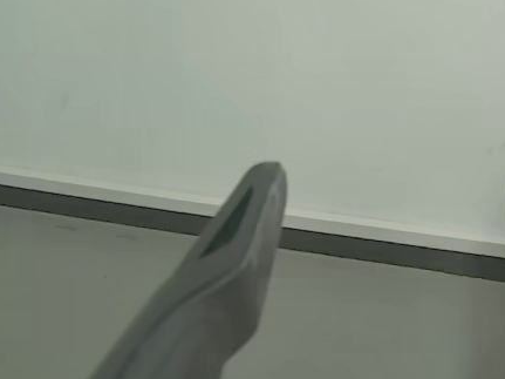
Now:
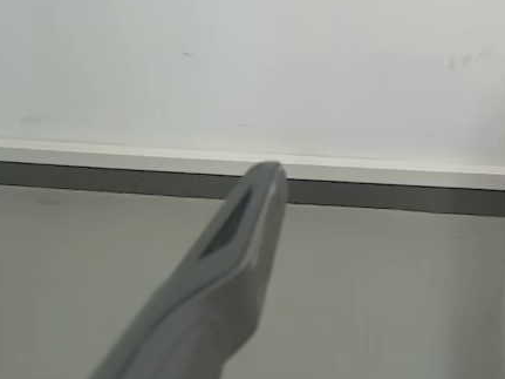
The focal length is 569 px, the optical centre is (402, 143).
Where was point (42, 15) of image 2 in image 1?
[154, 85]
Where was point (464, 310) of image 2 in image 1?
[478, 359]
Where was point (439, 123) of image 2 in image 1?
[467, 198]
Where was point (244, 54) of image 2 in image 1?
[313, 129]
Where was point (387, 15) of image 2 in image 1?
[433, 108]
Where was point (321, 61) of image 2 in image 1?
[375, 140]
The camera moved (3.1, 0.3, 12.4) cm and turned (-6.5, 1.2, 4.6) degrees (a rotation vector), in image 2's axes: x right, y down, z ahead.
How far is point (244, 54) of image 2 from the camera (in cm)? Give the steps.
In image 1: (313, 129)
Lens distortion: small
Without the rotation = (313, 129) rotated by (6.5, -1.2, -4.6) degrees = (296, 72)
Disparity in x = 296 - 244 = 52 px
Pixels from centre = 296 - 402 = -106 px
Depth = (focal length × move right - pixels from centre × move ahead) / disparity = (569 × 3.1 - (-106) × 12.4) / 52 = (1763.9 - (-1314.4)) / 52 = 3078.3 / 52 = 59.2 cm
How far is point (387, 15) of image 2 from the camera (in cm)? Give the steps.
In image 1: (433, 108)
Lens distortion: small
Without the rotation = (433, 108) rotated by (6.5, -1.2, -4.6) degrees = (416, 41)
Disparity in x = 416 - 387 = 29 px
Pixels from centre = 416 - 402 = 14 px
Depth = (focal length × move right - pixels from centre × move ahead) / disparity = (569 × 3.1 - 14 × 12.4) / 29 = (1763.9 - 173.6) / 29 = 1590.3 / 29 = 54.8 cm
